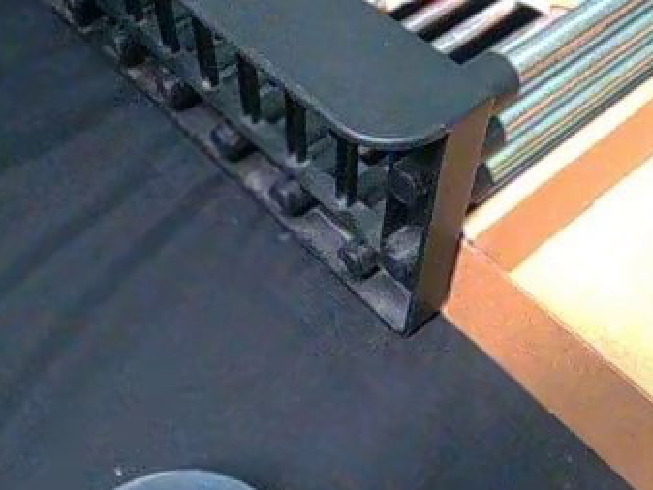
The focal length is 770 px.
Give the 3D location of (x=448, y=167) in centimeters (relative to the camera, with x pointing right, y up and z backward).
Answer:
(2.6, 1.6, -16.7)

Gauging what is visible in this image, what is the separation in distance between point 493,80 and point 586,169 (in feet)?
0.219

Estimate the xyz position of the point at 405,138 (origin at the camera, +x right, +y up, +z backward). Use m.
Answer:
(0.015, 0.020, -0.150)

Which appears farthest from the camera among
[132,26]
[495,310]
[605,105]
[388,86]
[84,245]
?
[132,26]

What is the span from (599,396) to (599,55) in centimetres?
8.7

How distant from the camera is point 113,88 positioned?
0.956ft

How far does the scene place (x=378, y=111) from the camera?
6.09 inches

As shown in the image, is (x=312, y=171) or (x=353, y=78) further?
(x=312, y=171)

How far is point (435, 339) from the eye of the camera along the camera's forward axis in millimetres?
223

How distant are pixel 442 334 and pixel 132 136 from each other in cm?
13.2

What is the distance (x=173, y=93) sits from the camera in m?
0.274

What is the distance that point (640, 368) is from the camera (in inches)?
8.43

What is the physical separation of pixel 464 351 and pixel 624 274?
5.7 centimetres

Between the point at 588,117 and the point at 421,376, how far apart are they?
3.45 inches

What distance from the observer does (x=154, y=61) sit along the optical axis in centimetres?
29.0

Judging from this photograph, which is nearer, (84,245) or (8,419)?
(8,419)

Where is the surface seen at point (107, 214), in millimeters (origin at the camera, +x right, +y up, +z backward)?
(-73, 10, -254)

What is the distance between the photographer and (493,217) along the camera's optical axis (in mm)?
200

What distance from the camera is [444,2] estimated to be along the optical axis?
29.7 centimetres

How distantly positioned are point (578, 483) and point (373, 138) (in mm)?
110

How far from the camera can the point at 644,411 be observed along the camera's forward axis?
0.174 metres

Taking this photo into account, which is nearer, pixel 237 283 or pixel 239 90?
pixel 237 283

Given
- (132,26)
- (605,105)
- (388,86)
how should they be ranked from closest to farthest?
(388,86) → (605,105) → (132,26)
